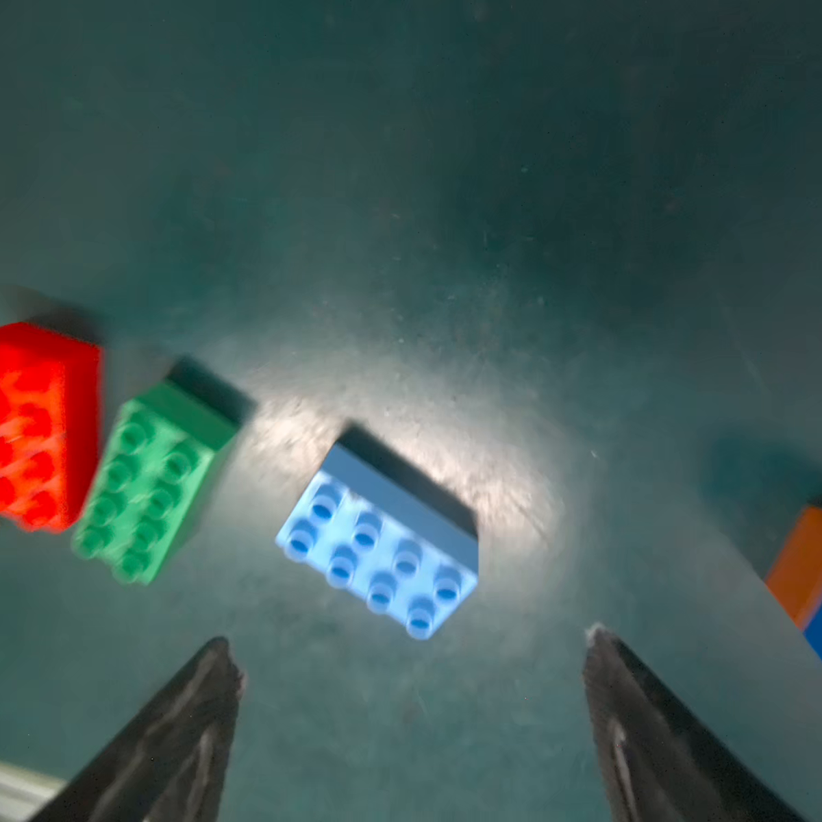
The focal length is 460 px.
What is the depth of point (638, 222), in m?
0.132
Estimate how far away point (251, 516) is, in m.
0.185
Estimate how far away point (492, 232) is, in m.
0.138
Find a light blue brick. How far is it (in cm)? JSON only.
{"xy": [383, 546], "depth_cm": 15.3}
